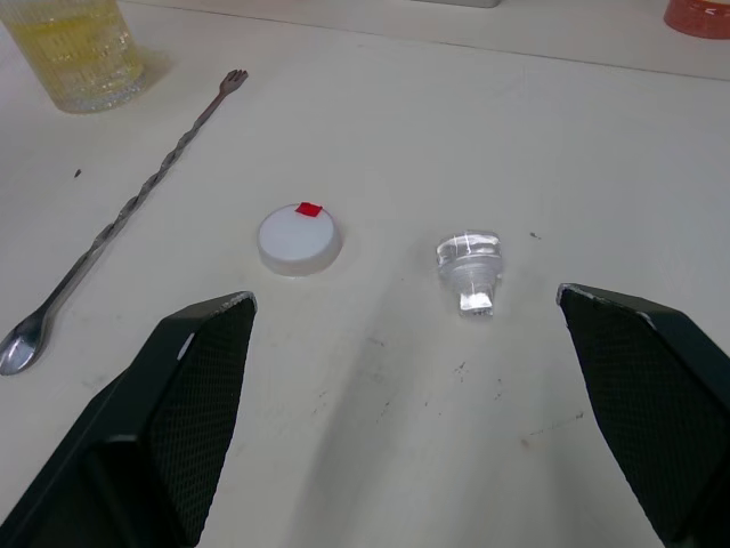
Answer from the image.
Input: please estimate depth for the white cap at pixel (299, 238)
Output: 20.9 cm
Input: Roughly how far is the white cap at pixel (299, 238) from the point at (65, 312) in the actual scene?
Output: 10.8 cm
Input: The point at (245, 249) vs the point at (532, 77): is the first one farther from the camera?
Output: No
Input: hey which is further back, the point at (151, 226) or the point at (671, 468)
Output: The point at (151, 226)
